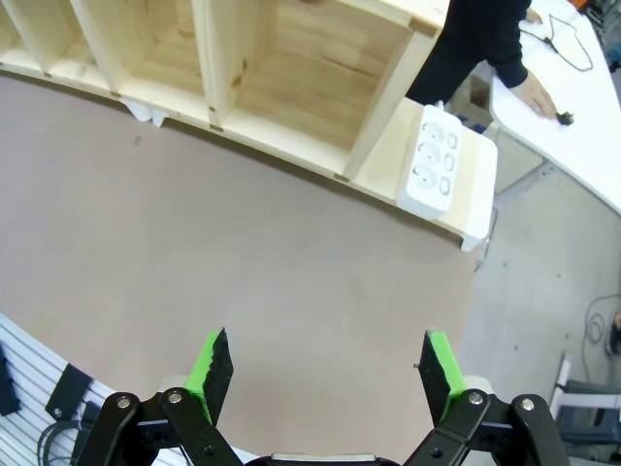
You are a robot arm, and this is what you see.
the camera and point <428, 20> more than 90 mm apart?
Yes

Depth ordering question: point <529, 125> in front of point <466, 291> relative to the camera?
No

does the camera sit more than 200 mm from point <261, 443>
Yes

Depth reading at point <101, 320>, in millimeters? Just the number.
429

Depth estimate for point <482, 259>, please. In millimeters, please. Just the number.
1547

From where this photo was taken, how far away is point <441, 261>, in millimeters? Just the number.
535

